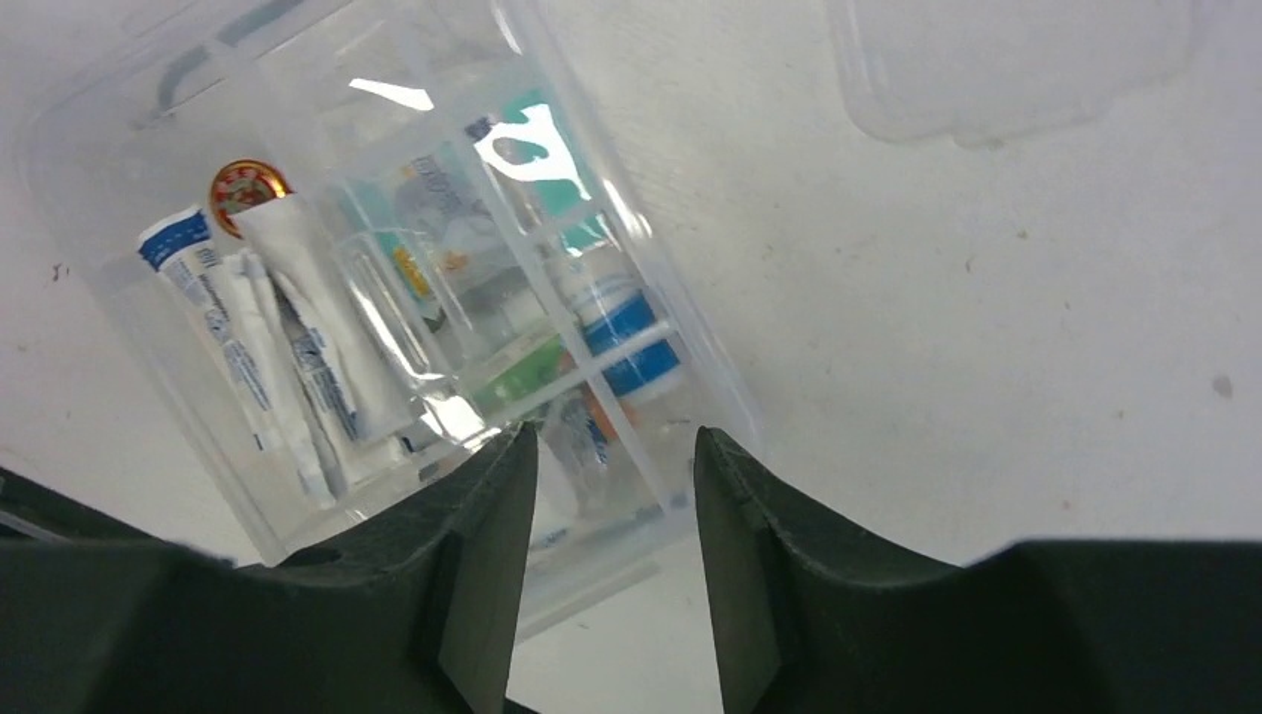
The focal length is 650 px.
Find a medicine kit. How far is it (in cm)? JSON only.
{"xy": [265, 207], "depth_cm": 19.8}
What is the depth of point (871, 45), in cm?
30.4
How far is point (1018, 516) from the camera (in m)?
0.334
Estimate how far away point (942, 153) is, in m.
0.311
